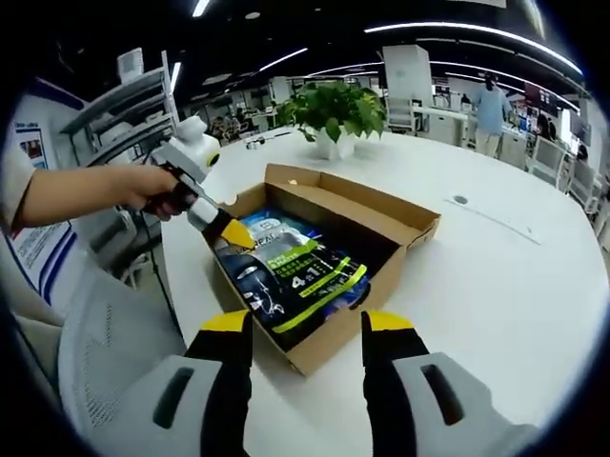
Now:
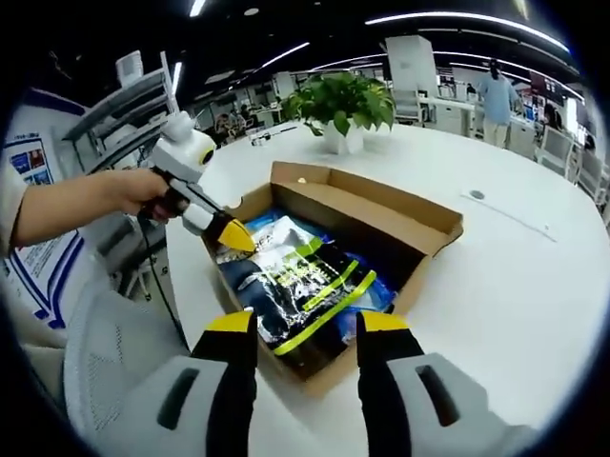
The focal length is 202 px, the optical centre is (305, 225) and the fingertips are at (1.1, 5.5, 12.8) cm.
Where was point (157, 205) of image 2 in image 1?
[162, 200]
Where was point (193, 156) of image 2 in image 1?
[202, 156]
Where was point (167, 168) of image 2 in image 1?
[179, 164]
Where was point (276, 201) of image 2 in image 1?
[269, 200]
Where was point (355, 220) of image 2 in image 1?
[340, 216]
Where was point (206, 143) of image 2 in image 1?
[215, 145]
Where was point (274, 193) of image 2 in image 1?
[268, 193]
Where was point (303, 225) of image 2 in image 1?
[293, 221]
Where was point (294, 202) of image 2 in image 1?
[286, 201]
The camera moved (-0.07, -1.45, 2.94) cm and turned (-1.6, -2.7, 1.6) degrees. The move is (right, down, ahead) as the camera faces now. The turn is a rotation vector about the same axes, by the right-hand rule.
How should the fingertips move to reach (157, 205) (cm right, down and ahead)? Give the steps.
Same point in image 1: (162, 200)
Lens distortion: significant, but it mostly cancels in the depth
Without the rotation = (162, 200) rotated by (1.6, 2.7, -1.6) degrees = (175, 199)
Parallax in x = 175 − 157 = 18 px
Pixels from centre = 175 − 305 = -130 px
Depth = (focal length × move right − pixels from centre × move ahead) ÷ parallax = (202 × (-0.07) − (-130) × 2.94) ÷ 18 = (-14.14 − (-382.2)) ÷ 18 = 368.06 ÷ 18 = 20.4 cm
Right of the camera ≈ -18.8 cm
Down from the camera ≈ -2.5 cm
From the fingertips = (right, down, depth) − fingertips = (-18.8, -2.5, 20.4) − (1.1, 5.5, 12.8) = (-19.9, -8.0, 7.6) cm
Between the fingers? no
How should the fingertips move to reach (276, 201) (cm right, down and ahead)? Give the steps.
Same point in image 1: (269, 200)
Lens distortion: small
Without the rotation = (269, 200) rotated by (1.6, 2.7, -1.6) degrees = (278, 195)
Parallax in y = 195 − 201 = -6 px, too small to triangulate
Depth ≈ 36.7 cm
Right of the camera = (x − centre x) × depth ÷ focal length = (276 − 305) × 36.7 ÷ 202 = -5.3 cm
Down from the camera = (y − centre y) × depth ÷ focal length = (201 − 225) × 36.7 ÷ 202 = -4.4 cm
From the fingertips = (right, down, depth) − fingertips = (-5.3, -4.4, 36.7) − (1.1, 5.5, 12.8) = (-6.4, -9.9, 23.9) cm
Between the fingers? no
